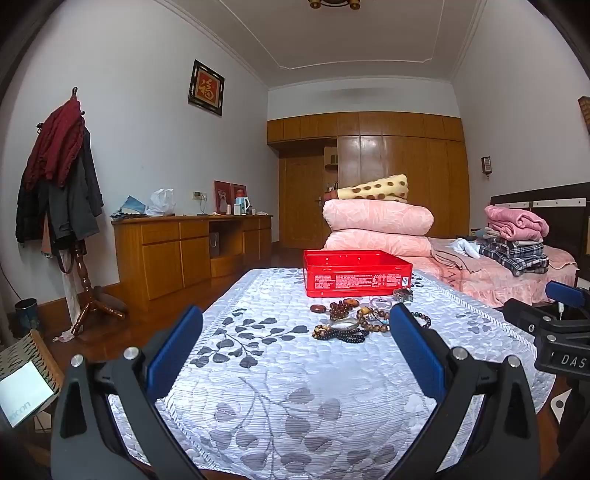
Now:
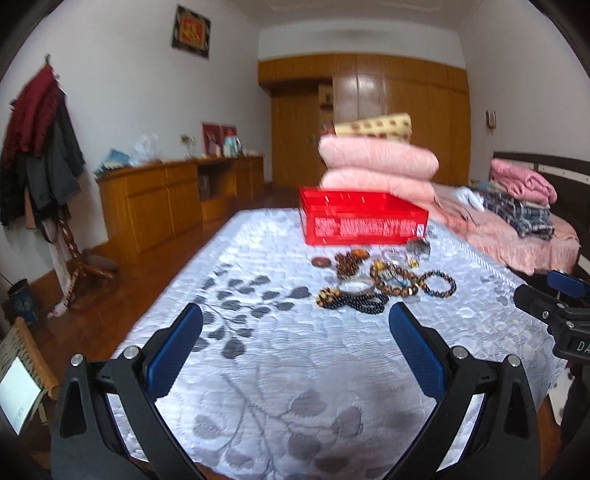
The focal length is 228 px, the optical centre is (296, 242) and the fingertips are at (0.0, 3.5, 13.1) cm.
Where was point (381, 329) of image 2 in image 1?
[360, 352]
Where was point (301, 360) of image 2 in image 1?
[297, 370]
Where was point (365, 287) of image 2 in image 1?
[350, 325]
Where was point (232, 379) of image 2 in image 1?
[247, 379]
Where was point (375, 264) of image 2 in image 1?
[362, 309]
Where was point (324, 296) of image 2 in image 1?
[318, 330]
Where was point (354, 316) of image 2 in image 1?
[340, 344]
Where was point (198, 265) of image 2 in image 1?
[218, 308]
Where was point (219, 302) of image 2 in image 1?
[236, 333]
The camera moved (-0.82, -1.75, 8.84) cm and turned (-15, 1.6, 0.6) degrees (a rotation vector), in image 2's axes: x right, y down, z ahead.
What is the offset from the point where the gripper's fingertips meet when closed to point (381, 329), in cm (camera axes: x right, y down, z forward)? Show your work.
Same point in image 1: (360, 352)
Lens distortion: too large to triangulate
Depth by eye ≈ 20.3 cm
Right of the camera ≈ 8.4 cm
Down from the camera ≈ 8.6 cm
From the fingertips = (right, down, depth) - fingertips = (8.4, 8.6, 20.3) - (0.0, 3.5, 13.1) = (8.4, 5.1, 7.2) cm
Between the fingers? no
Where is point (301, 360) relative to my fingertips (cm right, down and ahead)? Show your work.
Same point in image 1: (297, 370)
Lens distortion: too large to triangulate
Depth by eye ≈ 17.1 cm
Right of the camera ≈ 0.3 cm
Down from the camera ≈ 9.8 cm
From the fingertips = (right, down, depth) - fingertips = (0.3, 9.8, 17.1) - (0.0, 3.5, 13.1) = (0.3, 6.3, 4.0) cm
Between the fingers? no
